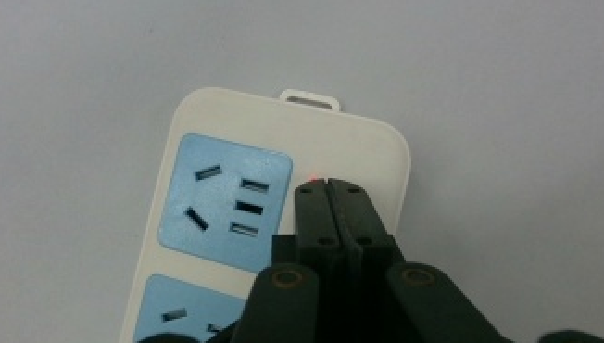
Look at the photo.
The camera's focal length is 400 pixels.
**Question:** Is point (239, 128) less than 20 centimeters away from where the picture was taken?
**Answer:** yes

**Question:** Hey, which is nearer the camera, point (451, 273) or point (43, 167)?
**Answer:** point (451, 273)

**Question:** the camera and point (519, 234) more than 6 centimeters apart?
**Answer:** yes

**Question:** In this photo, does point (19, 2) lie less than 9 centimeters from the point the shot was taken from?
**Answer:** no

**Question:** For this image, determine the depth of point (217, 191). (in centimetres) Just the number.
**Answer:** 11.5

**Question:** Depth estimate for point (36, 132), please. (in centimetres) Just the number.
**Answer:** 15.8

